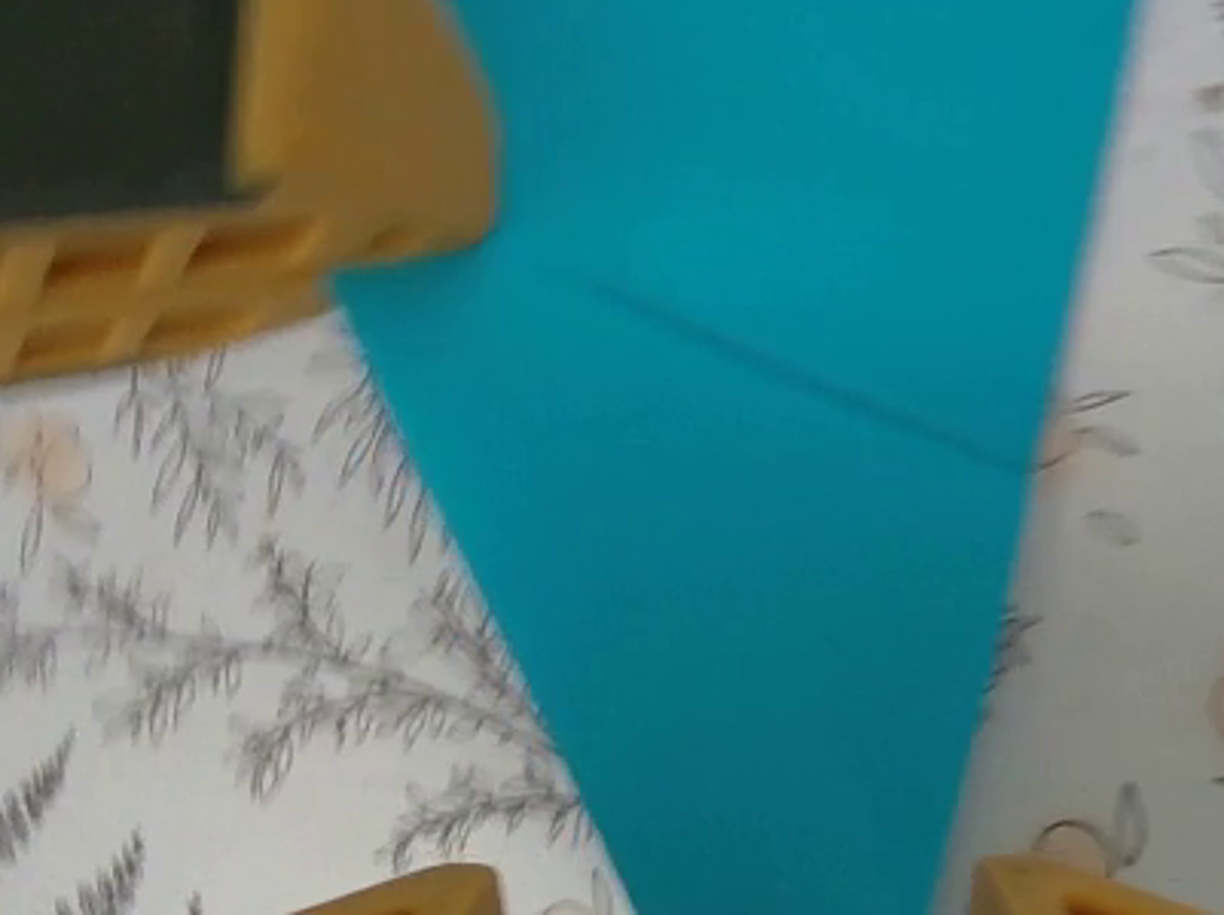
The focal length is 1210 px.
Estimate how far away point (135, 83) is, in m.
0.082
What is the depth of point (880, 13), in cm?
16.8
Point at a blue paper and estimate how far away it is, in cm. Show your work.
Position in the image: (798, 7)
Endpoints: (374, 361), (1022, 500)
Span in the image = sqrt((1022 - 374)^2 + (500 - 361)^2) = 663 px
True span: about 8.9 cm
Depth = focal length * true span / span in the image = 1210 * 8.9 / 663 = 16.2 cm
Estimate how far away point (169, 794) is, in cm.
16.5
